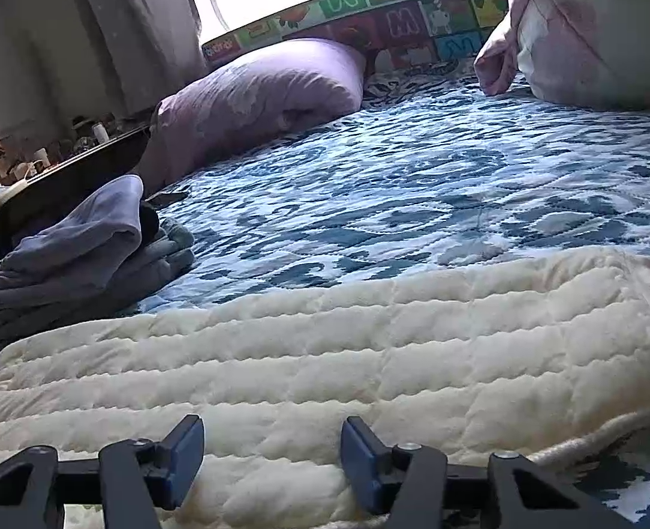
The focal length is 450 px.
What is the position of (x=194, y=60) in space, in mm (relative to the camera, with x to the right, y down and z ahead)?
(-483, -810, 1564)

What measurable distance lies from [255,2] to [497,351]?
5.594 ft

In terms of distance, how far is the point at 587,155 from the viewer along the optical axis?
1.300 feet

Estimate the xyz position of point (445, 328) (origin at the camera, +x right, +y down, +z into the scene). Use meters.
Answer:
(0.054, 0.027, 0.191)

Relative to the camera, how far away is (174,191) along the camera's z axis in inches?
37.96

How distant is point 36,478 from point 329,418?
0.12 meters

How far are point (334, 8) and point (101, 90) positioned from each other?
1.09m

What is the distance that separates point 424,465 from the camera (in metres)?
0.09

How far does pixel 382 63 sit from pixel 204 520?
159.1 centimetres

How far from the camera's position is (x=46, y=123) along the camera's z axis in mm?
1852

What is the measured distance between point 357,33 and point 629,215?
1394 mm

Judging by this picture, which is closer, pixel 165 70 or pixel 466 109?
pixel 466 109

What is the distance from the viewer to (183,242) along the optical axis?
433 mm

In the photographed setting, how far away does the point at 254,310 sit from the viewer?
0.24m

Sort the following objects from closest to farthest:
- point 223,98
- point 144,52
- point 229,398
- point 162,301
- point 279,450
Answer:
1. point 279,450
2. point 229,398
3. point 162,301
4. point 223,98
5. point 144,52

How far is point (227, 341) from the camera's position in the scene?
0.728 feet

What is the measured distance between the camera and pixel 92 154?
1.45 metres

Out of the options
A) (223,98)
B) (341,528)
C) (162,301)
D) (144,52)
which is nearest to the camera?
(341,528)

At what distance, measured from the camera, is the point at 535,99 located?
76.5 centimetres

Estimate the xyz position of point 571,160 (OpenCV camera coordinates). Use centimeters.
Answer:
(25.2, -11.2, 39.6)

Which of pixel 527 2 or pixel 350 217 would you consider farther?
pixel 527 2

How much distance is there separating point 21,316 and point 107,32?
5.548 ft

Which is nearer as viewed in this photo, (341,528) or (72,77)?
(341,528)
